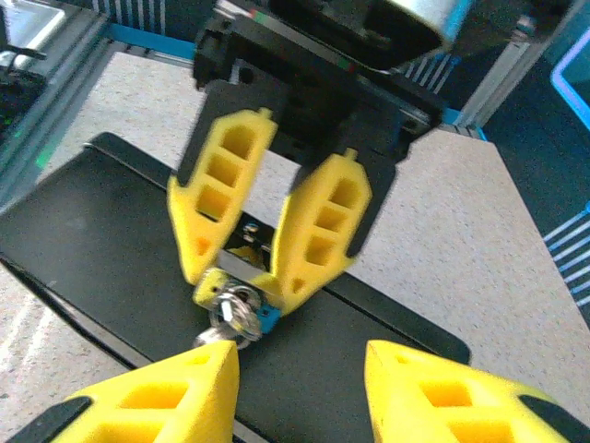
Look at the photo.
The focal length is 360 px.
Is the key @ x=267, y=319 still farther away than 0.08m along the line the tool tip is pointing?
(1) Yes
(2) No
(2) No
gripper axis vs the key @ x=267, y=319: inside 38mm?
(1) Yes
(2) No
(1) Yes
